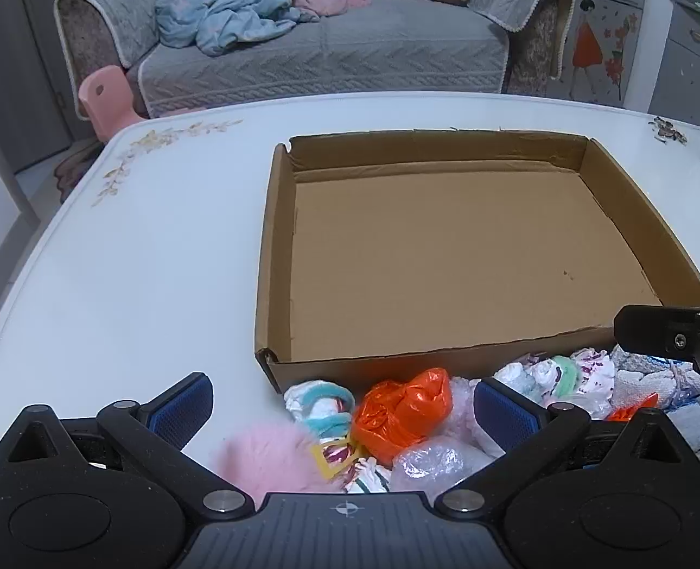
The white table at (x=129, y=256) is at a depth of 33.9 centimeters.
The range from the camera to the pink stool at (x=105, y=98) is 88.6 centimeters.
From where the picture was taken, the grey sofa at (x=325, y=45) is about 103.6 centimeters away.
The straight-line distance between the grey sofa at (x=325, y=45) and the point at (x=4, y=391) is 113.7 centimeters.
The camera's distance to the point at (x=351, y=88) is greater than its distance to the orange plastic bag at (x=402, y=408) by 93.1 centimeters.
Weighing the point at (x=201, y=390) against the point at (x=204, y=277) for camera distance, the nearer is the point at (x=201, y=390).
